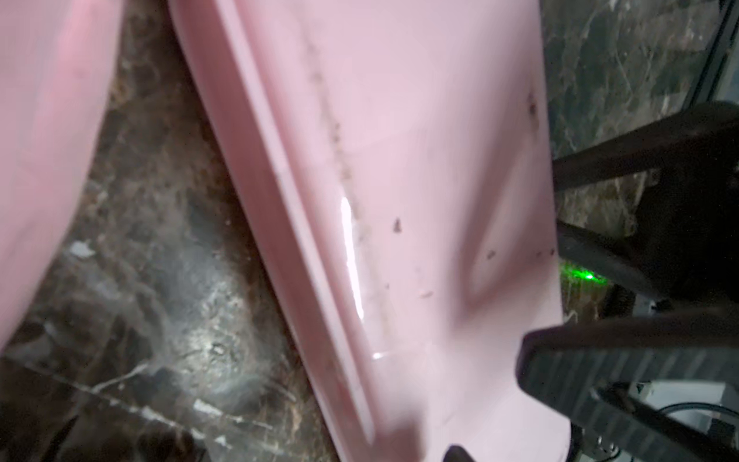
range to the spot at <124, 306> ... 7.6 cm.
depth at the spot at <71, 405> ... 7.1 cm.
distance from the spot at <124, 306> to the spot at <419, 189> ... 6.6 cm.
